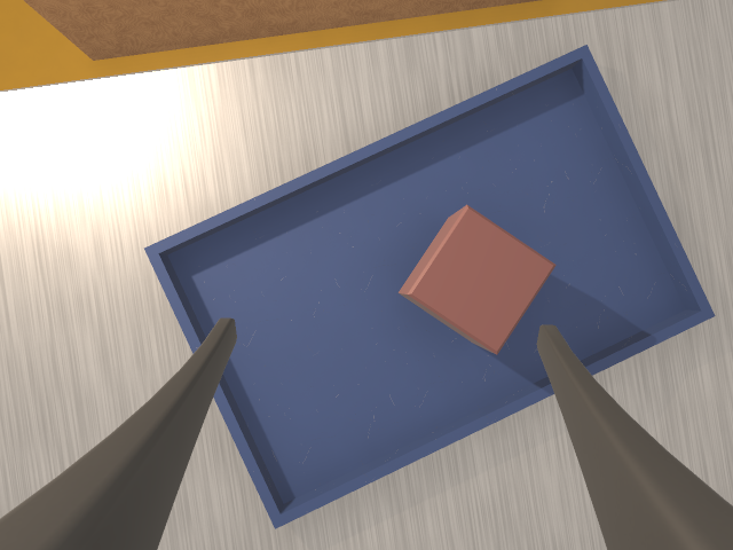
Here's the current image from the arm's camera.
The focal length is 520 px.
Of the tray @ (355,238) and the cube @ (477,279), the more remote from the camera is the tray.
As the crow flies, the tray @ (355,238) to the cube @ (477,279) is 8.6 cm.
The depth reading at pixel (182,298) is 30.3 cm.
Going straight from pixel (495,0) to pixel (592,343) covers 90.7 cm.
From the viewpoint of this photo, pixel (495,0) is 101.1 cm away.
